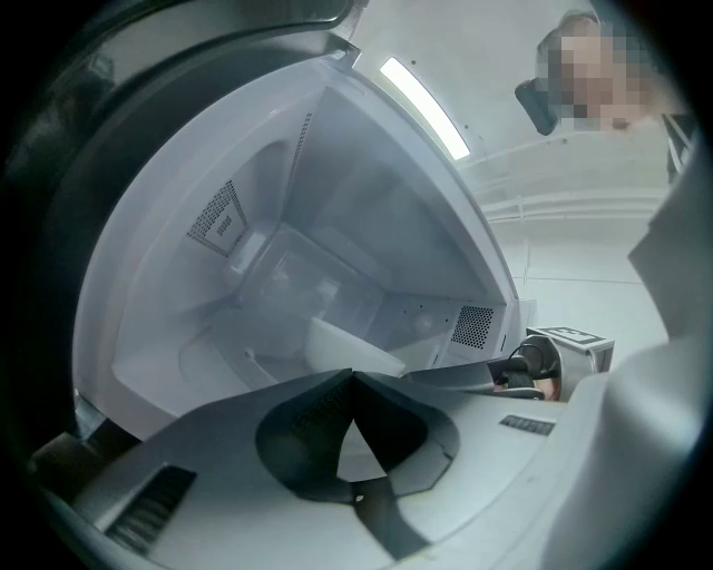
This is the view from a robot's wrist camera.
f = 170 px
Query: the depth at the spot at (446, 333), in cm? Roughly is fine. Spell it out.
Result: twenty-three centimetres
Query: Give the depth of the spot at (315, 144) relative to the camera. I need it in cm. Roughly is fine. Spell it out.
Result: eleven centimetres
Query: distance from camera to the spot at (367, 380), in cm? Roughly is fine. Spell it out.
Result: nine centimetres
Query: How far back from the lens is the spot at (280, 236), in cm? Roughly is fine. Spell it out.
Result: twenty-nine centimetres
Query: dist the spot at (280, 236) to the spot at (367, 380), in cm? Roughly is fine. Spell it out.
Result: twenty-nine centimetres
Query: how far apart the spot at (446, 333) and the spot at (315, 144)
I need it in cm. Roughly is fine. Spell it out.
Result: twenty-seven centimetres
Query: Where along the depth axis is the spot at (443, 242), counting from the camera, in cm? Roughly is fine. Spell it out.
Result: fifteen centimetres
